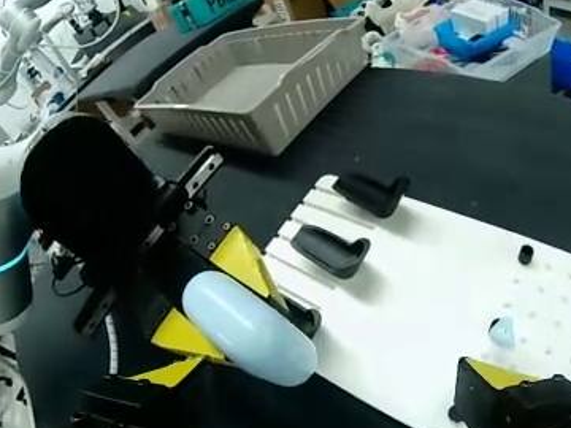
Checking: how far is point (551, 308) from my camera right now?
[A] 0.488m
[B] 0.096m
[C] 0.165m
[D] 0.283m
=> C
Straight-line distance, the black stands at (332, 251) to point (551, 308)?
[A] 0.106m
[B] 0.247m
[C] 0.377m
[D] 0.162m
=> D
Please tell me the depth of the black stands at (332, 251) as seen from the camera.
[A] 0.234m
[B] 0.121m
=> A
